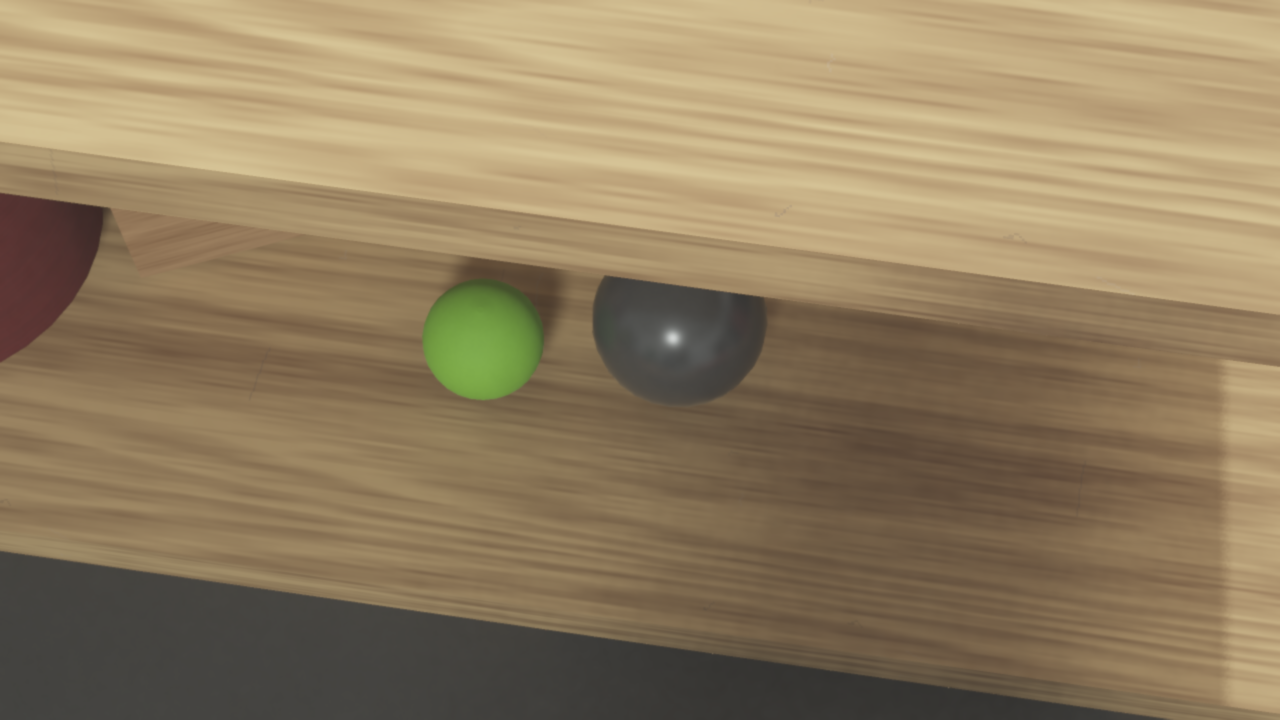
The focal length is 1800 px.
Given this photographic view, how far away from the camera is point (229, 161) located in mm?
254

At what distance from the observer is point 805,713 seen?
403mm

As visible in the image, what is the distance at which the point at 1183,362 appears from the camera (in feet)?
1.412

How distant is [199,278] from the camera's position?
433 mm

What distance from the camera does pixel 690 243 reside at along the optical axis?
0.828ft

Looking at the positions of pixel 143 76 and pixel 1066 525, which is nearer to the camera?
pixel 143 76

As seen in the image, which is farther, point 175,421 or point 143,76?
point 175,421

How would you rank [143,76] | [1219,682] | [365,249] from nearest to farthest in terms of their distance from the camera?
[143,76], [1219,682], [365,249]

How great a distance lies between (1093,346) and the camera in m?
0.432

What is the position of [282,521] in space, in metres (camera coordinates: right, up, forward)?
(-0.080, -0.036, 0.405)

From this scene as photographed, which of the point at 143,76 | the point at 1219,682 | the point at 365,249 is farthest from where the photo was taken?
the point at 365,249

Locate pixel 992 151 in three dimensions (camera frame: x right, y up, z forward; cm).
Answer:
(5.0, 3.0, 25.8)

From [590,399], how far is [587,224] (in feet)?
0.565

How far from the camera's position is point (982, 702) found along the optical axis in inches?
15.97

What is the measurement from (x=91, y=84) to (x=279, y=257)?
0.178 meters

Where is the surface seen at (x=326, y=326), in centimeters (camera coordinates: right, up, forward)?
(-7.4, 0.8, 42.8)

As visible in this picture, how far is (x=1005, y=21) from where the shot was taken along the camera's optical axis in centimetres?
26.9

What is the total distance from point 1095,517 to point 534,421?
13.0cm

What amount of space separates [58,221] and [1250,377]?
280 mm

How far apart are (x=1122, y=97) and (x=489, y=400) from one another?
0.195m

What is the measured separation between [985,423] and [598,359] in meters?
0.092

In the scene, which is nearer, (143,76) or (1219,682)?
(143,76)

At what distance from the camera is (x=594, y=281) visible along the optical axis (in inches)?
17.16
